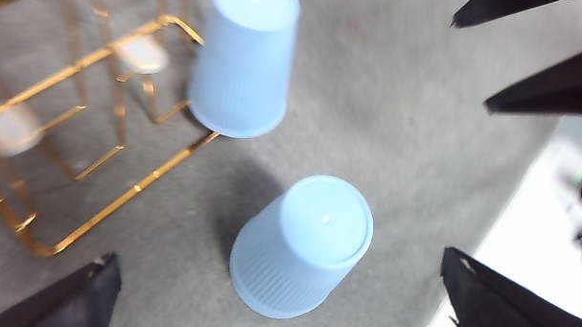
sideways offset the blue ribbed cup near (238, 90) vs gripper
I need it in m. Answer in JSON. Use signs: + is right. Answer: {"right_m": -0.033}
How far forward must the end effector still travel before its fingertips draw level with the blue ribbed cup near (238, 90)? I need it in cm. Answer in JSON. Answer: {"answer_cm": 21.1}
